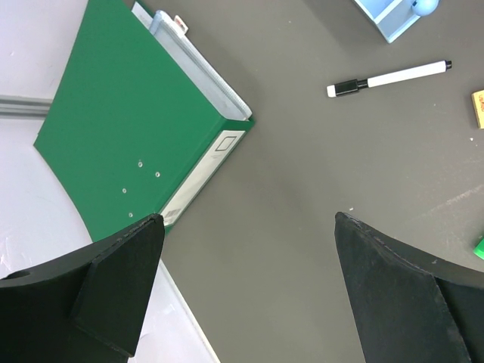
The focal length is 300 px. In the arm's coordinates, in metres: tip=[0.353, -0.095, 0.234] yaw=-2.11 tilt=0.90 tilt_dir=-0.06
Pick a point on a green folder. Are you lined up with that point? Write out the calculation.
Green folder: pixel (144, 122)
Spot straight below the gripper: (345, 181)
Offset right in the image ≈ -0.231 m
Offset up in the image ≈ 0.070 m
Image right, in the arm's axes = (cos(yaw), sin(yaw)) = (cos(-2.11), sin(-2.11)) = (-0.513, -0.858)
Image up, in the arm's axes = (-sin(yaw), cos(yaw)) = (0.858, -0.513)
Move = offset right × image right + offset up × image up = -0.231 × (-0.513, -0.858) + 0.070 × (0.858, -0.513) = (0.179, 0.162) m
Goal = tip + move = (0.353, -0.095) + (0.179, 0.162) = (0.532, 0.067) m
Length of the move = √(0.179² + 0.162²) = 0.241 m
Lined up (within 0.02 m)? 0.241 ≥ 0.02, so no
